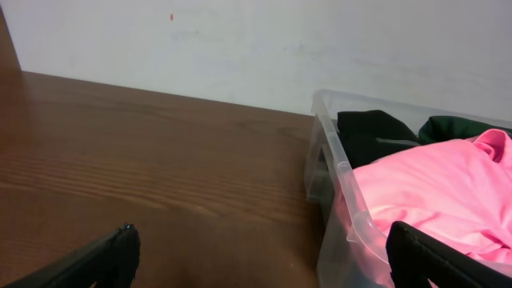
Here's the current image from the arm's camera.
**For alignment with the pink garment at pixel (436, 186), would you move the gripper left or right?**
right

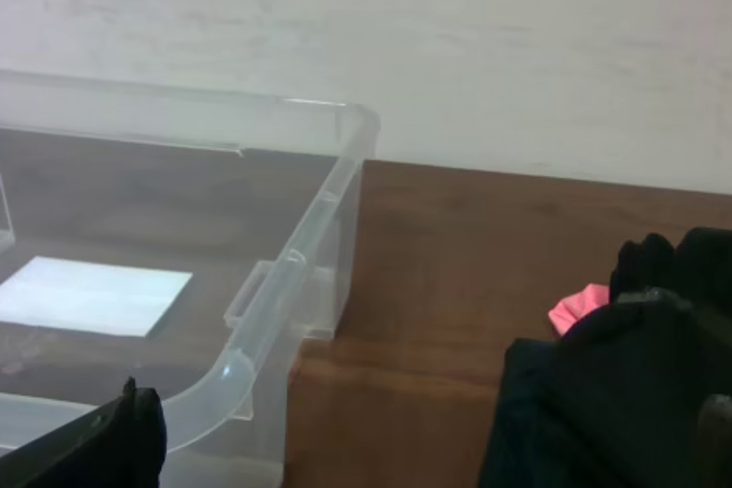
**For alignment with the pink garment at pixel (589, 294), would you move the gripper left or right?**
right

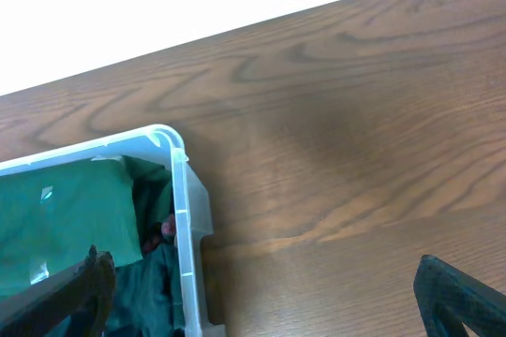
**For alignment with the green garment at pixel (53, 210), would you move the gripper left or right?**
left

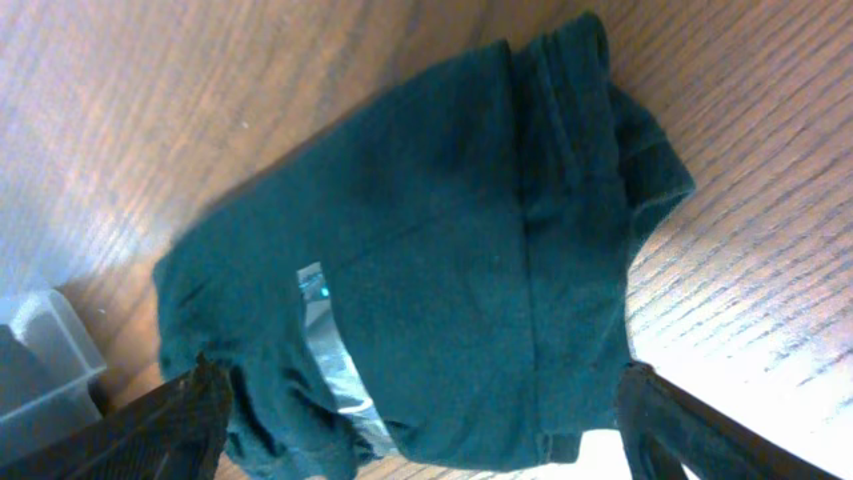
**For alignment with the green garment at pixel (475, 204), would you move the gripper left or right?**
right

